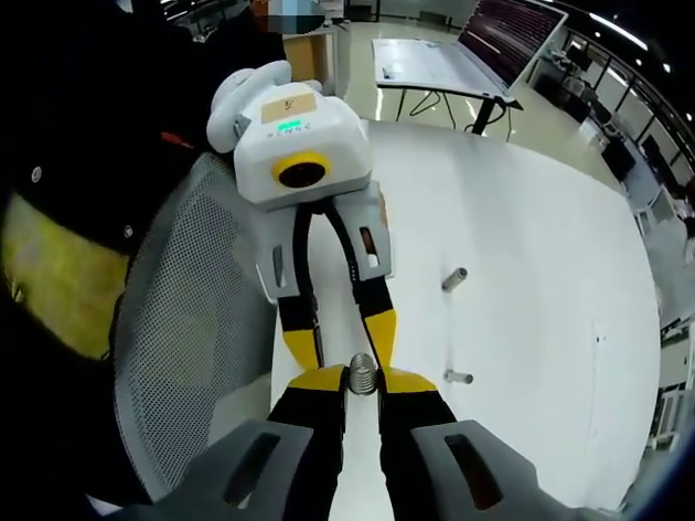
[INFO] pixel (223, 137) camera distance (centimetres): 9.7
[INFO] camera depth of the spring at (362, 375) (centimetres): 11.1
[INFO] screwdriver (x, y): not in this picture
[INFO] further back: pixel (474, 160) or pixel (391, 102): pixel (391, 102)
